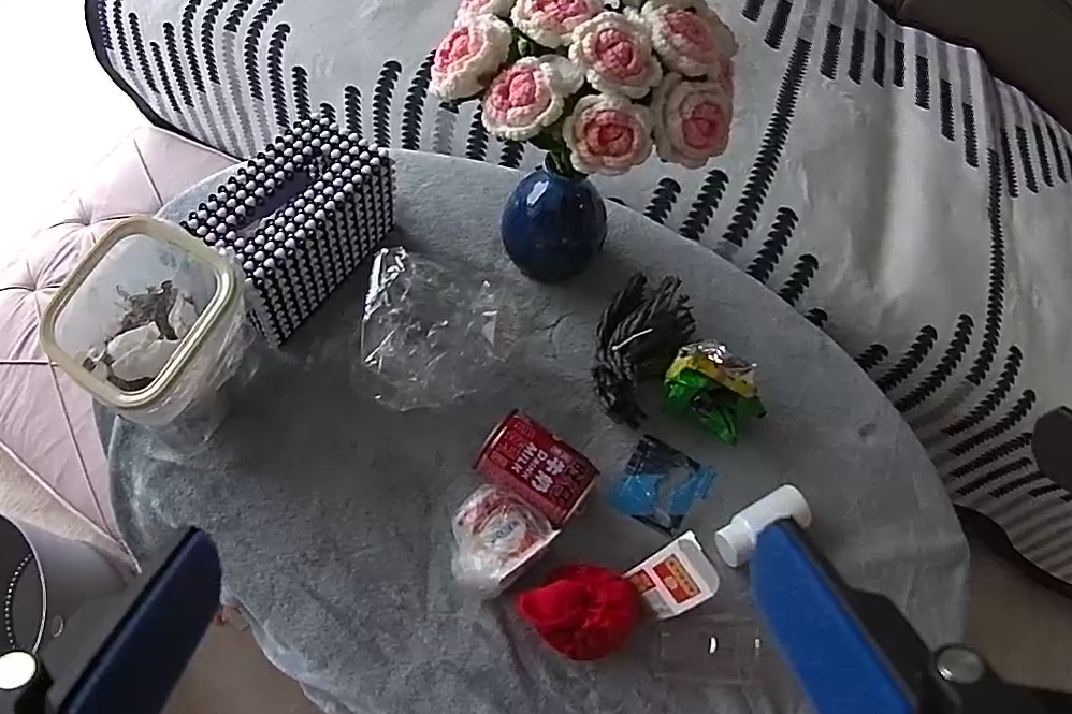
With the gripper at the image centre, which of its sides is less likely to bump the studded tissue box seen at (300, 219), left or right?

right

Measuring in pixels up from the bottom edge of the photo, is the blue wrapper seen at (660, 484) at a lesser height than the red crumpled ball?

no

